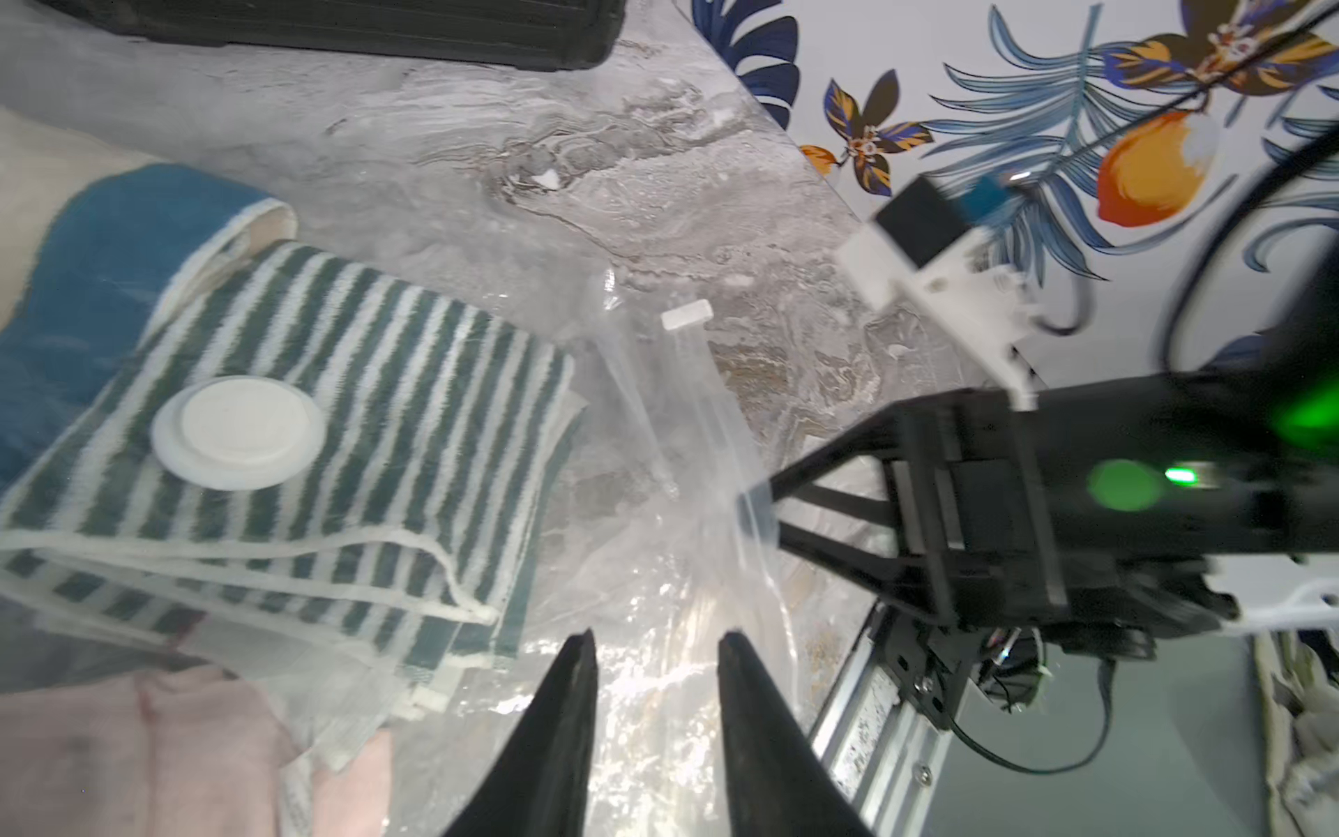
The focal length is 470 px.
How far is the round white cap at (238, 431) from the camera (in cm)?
18.2
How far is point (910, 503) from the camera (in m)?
0.181
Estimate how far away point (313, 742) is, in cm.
20.7
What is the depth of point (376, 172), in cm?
31.6
